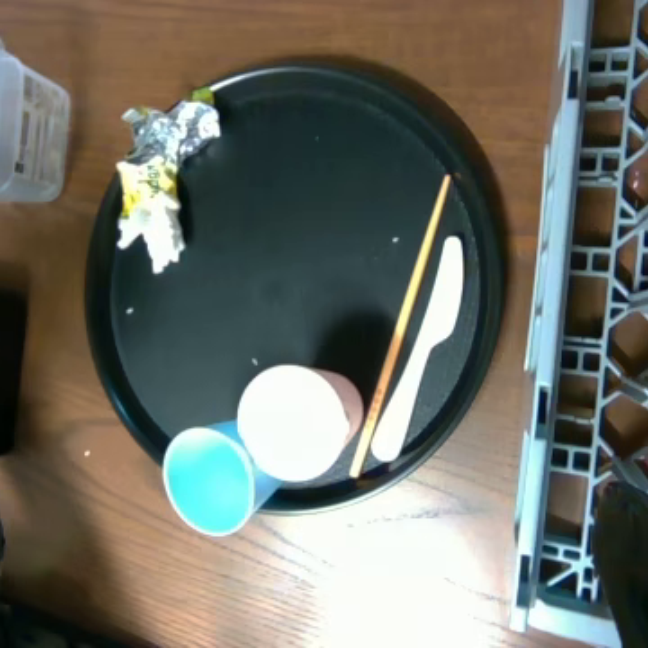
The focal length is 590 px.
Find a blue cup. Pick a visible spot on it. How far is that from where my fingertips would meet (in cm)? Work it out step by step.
Where the fingertips would meet: at (295, 536), depth ≈ 9.5 cm
Blue cup: at (220, 488), depth ≈ 42.5 cm
Forward = object depth - fingertip depth = 42.5 - 9.5 = 33.0 cm
Right of the fingertips ≈ -5.5 cm
Down from the fingertips ≈ 8.7 cm
Total distance = √(forward² + right² + down²) = √(33.0² + (-5.5)² + 8.7²) = 34.6 cm
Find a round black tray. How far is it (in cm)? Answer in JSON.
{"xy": [308, 189], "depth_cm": 47.6}
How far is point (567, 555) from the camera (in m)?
0.40
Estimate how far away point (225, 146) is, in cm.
50.4
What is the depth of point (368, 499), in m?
0.46
